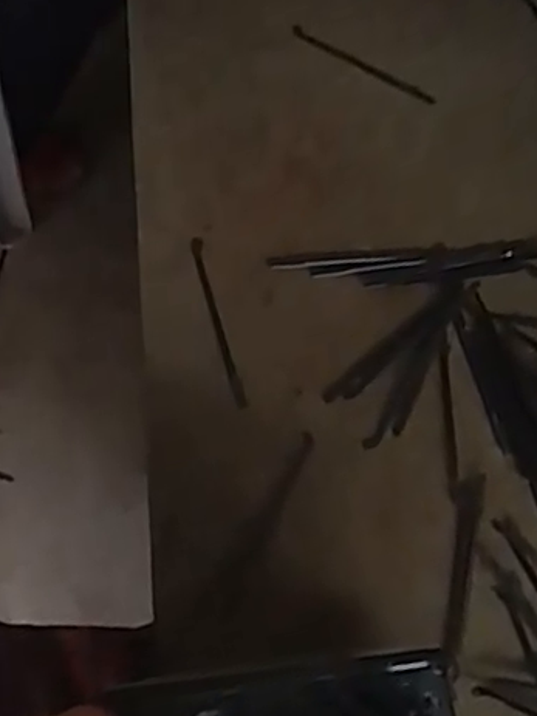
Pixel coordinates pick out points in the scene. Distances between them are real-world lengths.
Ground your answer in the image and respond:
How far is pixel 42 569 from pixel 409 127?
1.977 feet

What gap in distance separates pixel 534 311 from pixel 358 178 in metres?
0.140

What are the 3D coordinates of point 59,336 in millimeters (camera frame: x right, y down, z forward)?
(-245, -25, 1004)

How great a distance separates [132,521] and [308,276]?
483 millimetres

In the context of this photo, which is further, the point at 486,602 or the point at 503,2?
the point at 503,2

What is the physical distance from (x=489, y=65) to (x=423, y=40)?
5.0 cm

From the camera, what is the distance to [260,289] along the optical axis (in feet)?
1.729

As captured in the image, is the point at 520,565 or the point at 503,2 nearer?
the point at 520,565

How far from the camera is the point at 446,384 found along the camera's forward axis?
0.509 m

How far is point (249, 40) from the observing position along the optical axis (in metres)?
0.607

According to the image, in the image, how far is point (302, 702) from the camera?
360 mm

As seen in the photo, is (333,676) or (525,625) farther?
(525,625)

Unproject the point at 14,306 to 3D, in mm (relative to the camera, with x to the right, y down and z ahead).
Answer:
(-308, -62, 1035)

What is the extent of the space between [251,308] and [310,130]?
140mm

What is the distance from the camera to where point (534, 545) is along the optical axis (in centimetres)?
48.1

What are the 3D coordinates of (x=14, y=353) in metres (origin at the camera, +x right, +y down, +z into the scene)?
(-0.303, -0.005, 1.017)

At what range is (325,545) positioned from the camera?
1.520ft

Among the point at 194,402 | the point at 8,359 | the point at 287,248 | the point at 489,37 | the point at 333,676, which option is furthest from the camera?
the point at 8,359

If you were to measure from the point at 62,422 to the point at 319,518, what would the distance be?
56.5cm

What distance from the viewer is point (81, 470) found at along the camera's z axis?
0.945 meters

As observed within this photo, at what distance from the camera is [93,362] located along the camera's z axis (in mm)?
979

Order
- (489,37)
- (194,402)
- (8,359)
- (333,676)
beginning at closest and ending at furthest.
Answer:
(333,676) → (194,402) → (489,37) → (8,359)

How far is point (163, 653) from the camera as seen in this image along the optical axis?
1.436ft
